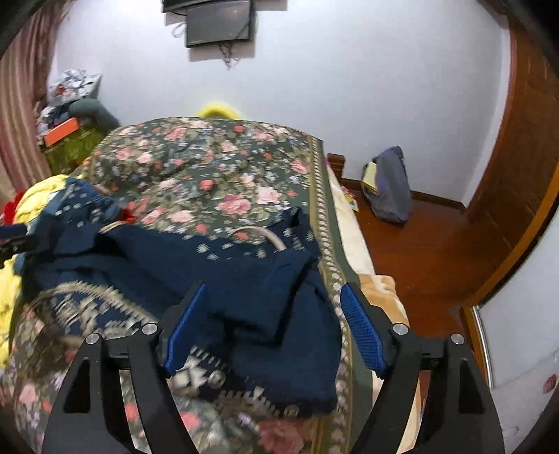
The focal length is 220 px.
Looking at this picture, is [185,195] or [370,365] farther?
[185,195]

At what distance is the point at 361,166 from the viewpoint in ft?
4.447

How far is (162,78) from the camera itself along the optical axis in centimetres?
101.0

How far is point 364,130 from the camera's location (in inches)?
46.44

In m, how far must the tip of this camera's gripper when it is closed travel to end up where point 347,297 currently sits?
0.046

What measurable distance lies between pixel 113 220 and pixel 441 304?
1317 mm

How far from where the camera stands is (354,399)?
0.156 meters

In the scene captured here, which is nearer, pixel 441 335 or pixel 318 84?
pixel 441 335

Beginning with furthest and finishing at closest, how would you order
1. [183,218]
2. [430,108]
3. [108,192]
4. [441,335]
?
[430,108]
[441,335]
[108,192]
[183,218]

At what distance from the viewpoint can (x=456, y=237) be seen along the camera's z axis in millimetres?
1160

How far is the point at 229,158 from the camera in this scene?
47.5 cm

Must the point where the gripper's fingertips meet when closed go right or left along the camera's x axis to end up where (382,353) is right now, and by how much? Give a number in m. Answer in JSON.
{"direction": "right", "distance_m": 0.039}

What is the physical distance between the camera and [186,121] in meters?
0.572

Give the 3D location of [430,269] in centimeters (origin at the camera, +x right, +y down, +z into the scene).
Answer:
(88.6, 21.6, 96.2)

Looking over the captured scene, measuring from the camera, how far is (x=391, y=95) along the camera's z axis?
3.215ft

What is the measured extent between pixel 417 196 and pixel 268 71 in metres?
1.406

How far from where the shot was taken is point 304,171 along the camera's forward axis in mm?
540

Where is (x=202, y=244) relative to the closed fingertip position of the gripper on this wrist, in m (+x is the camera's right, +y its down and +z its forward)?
(-0.081, -0.021, 0.106)

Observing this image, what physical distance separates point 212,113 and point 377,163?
3.573ft

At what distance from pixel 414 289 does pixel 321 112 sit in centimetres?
112.2

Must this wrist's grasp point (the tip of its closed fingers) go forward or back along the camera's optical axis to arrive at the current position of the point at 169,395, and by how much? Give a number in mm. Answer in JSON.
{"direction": "back", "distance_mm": 84}

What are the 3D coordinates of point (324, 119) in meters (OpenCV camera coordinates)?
(0.317, -0.684, 1.173)

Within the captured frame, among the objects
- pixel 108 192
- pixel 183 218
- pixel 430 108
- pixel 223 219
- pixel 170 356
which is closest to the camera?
pixel 170 356

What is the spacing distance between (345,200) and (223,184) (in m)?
0.312

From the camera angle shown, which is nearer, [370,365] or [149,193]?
[370,365]

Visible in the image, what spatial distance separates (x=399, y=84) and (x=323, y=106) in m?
0.533

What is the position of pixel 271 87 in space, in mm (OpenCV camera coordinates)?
(-6, -844, 1066)
